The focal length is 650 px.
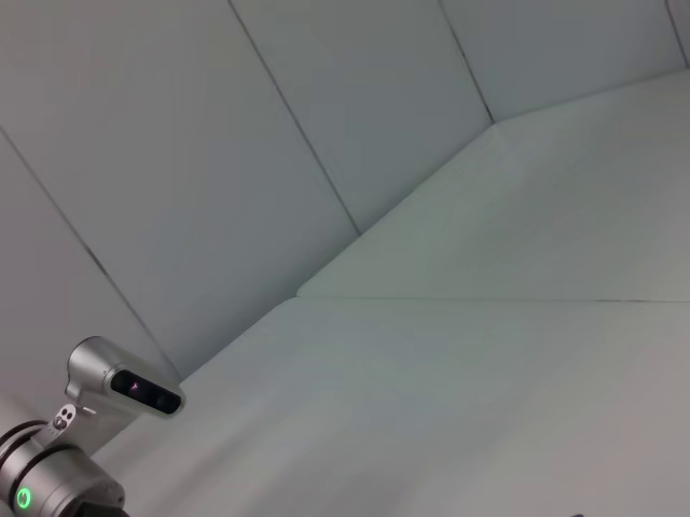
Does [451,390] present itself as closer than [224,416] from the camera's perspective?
Yes

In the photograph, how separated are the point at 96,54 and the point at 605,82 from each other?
2.668 feet

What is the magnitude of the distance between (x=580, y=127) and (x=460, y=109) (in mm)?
301

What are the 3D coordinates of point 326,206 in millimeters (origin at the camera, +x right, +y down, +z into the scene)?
(-44, -97, 1139)

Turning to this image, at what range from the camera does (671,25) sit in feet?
3.283

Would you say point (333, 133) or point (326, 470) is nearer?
point (326, 470)

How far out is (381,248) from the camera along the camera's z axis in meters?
1.022

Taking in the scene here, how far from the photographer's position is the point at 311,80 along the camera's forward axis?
3.631ft

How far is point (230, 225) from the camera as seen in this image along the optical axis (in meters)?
1.050

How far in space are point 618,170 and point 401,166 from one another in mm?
467

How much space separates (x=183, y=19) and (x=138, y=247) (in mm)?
347

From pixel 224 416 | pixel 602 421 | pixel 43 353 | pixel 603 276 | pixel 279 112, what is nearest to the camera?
pixel 602 421

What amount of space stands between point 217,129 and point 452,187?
39.7cm

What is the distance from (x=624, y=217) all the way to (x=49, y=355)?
2.517ft

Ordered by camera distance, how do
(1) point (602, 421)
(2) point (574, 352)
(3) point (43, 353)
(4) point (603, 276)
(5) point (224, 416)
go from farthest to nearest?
(3) point (43, 353) → (5) point (224, 416) → (4) point (603, 276) → (2) point (574, 352) → (1) point (602, 421)

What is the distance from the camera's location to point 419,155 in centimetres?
123.9

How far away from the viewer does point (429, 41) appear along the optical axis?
123.6cm

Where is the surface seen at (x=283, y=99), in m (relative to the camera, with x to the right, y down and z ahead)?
(-0.113, -0.268, 1.083)

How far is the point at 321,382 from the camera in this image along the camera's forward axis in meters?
0.730

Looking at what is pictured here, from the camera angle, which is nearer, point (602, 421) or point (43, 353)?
point (602, 421)

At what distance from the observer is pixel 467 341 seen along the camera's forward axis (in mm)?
646

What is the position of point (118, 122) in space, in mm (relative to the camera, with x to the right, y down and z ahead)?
(-336, -201, 950)

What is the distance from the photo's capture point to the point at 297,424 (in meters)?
0.675
